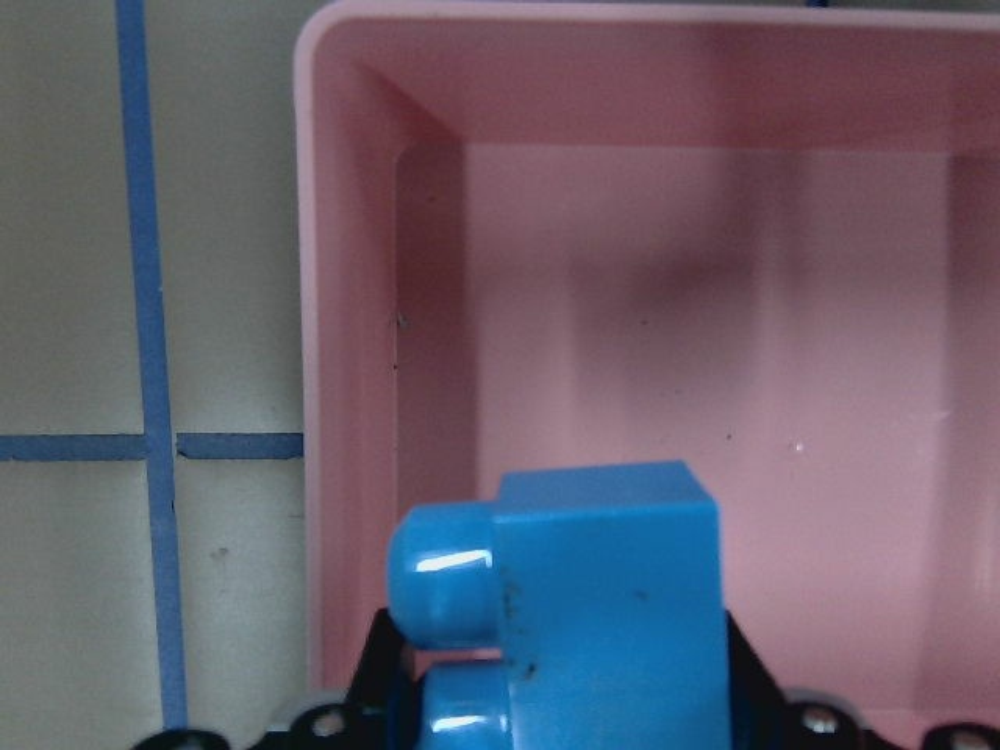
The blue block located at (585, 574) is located 4.0 cm from the end effector's fingertips.
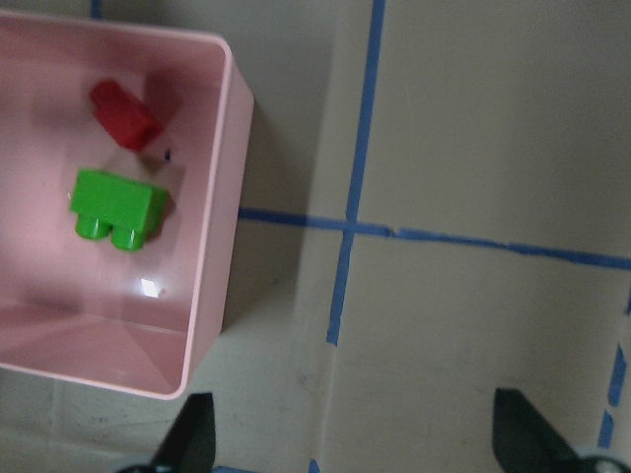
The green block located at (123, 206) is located 28.1 cm from the end effector's fingertips.
